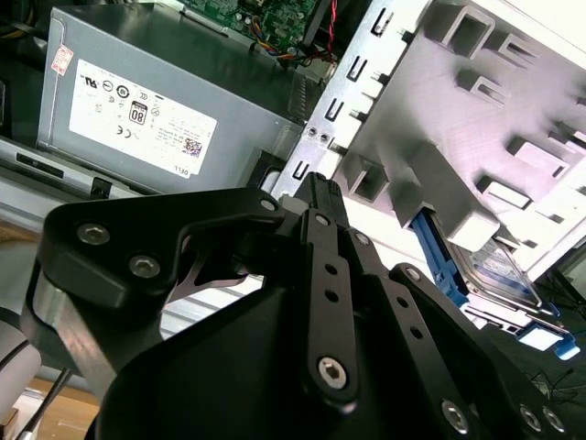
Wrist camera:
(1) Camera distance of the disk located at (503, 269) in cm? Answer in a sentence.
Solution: In this image, the depth of the disk located at (503, 269) is roughly 32.0cm.
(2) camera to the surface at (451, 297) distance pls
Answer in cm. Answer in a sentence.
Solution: From where the picture was taken, the surface at (451, 297) is about 26.9cm away.
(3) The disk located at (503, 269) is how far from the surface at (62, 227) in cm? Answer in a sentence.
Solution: The Euclidean distance from the surface at (62, 227) to the disk located at (503, 269) measures 34.4cm.
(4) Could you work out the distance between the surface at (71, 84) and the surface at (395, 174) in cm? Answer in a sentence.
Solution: Taking depth into account, the surface at (71, 84) and the surface at (395, 174) are 29.6cm apart.
